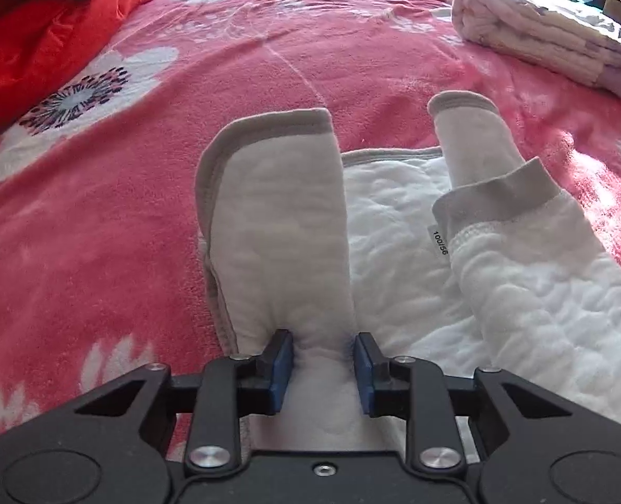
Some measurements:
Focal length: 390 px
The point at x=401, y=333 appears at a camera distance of fifteen centimetres.
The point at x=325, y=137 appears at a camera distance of fourteen centimetres.
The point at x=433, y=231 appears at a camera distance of eighteen centimetres.
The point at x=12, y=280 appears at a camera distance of sixteen centimetres.
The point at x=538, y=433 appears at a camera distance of six centimetres.
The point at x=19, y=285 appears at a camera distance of sixteen centimetres.
